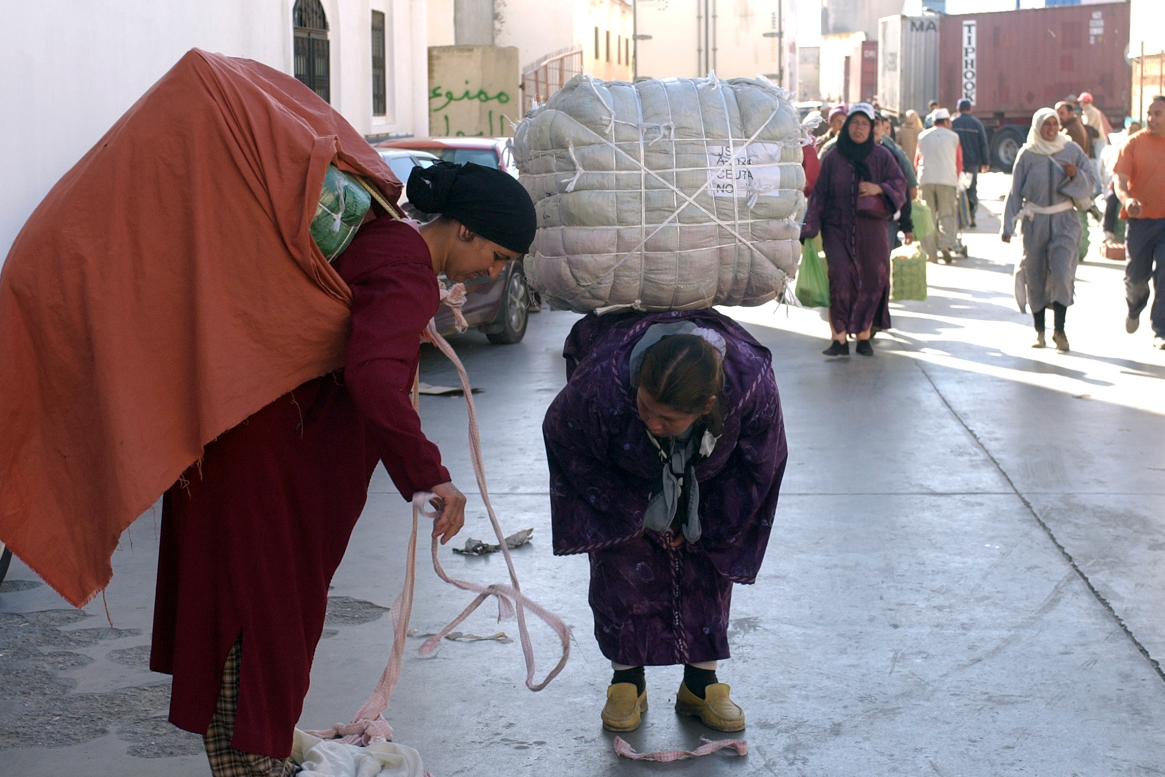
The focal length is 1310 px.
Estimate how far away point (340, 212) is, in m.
2.760
